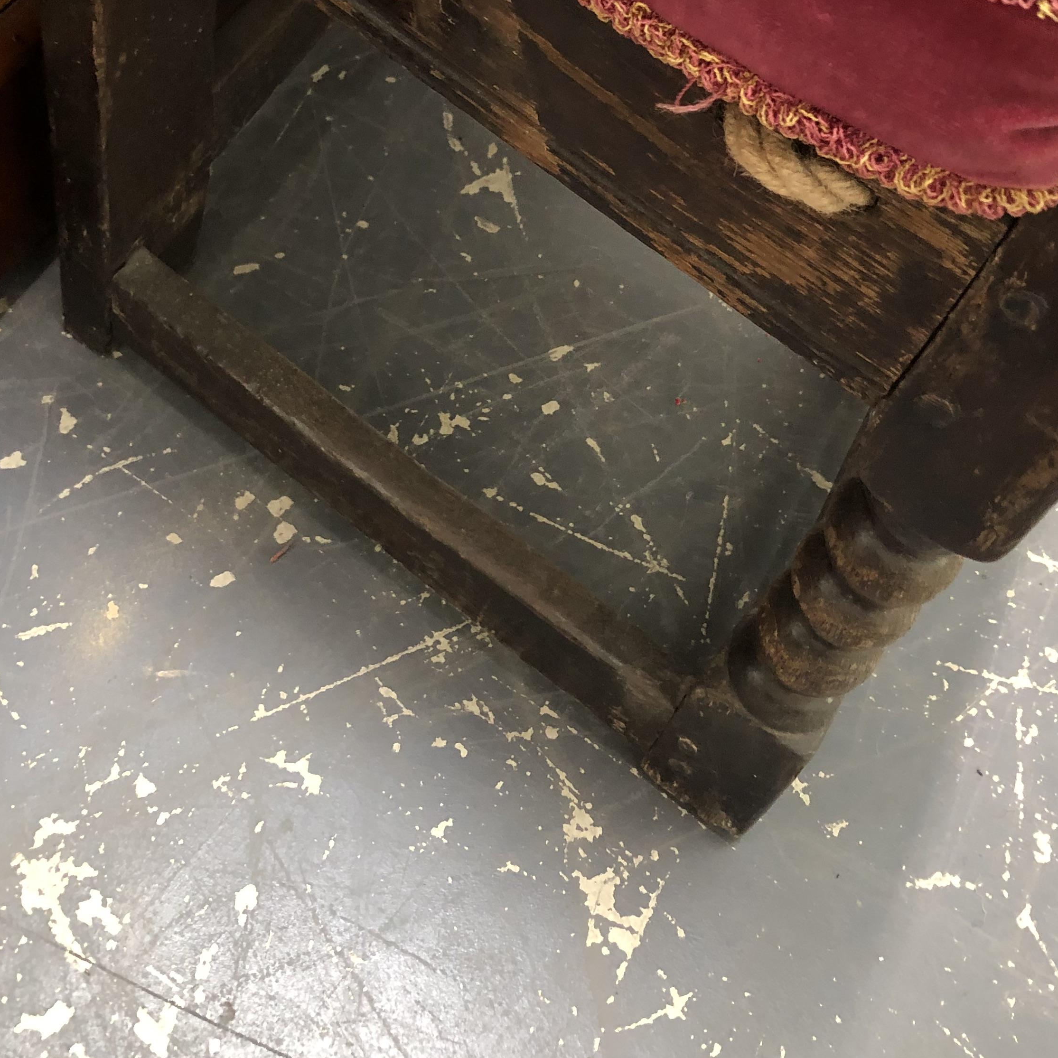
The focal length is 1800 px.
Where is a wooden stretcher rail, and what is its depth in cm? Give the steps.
Position in the image: (398, 500)
Opposite edges: (117, 276), (668, 718)
Size in pixels = √((668 − 117)² + (718 − 276)²) = 706 px
Actual size ≈ 33.0 cm
Depth = focal length × actual size / size in pixels = 1800 × 33.0 / 706 = 84.1 cm
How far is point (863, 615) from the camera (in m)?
0.692
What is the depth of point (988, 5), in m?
0.492
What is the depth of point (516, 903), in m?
0.816
